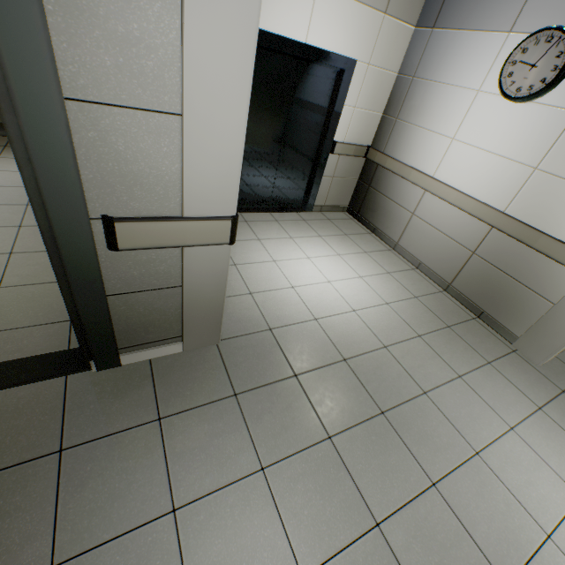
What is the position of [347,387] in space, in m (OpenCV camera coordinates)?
(0.52, 0.84, 2.26)

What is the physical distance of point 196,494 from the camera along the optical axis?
1523mm

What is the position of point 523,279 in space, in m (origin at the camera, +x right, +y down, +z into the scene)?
(2.56, -0.03, 3.01)

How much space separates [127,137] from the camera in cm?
120

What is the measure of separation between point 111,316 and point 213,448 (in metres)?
1.01

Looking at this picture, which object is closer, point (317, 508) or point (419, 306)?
point (317, 508)

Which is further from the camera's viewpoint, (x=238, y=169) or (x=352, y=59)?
(x=352, y=59)

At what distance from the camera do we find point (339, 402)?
2.14 metres

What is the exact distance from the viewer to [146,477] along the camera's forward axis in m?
1.54

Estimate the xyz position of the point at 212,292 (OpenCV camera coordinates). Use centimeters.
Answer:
(-48, 7, 194)

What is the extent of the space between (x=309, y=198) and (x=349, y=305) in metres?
2.29

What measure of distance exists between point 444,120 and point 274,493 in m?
4.27

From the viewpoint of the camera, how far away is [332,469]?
5.80 feet

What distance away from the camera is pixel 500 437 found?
220cm

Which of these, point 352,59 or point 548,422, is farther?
point 352,59

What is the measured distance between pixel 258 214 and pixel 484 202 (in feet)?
9.53

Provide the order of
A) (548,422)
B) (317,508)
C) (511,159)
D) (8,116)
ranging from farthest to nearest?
1. (511,159)
2. (548,422)
3. (317,508)
4. (8,116)

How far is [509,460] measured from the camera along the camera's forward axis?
207cm

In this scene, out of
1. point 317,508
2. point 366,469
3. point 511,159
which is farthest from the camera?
point 511,159

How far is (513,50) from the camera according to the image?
9.11 ft

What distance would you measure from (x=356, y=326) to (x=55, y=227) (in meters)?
2.47

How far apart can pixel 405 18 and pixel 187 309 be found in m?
4.48

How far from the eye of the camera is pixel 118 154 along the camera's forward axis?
1222mm
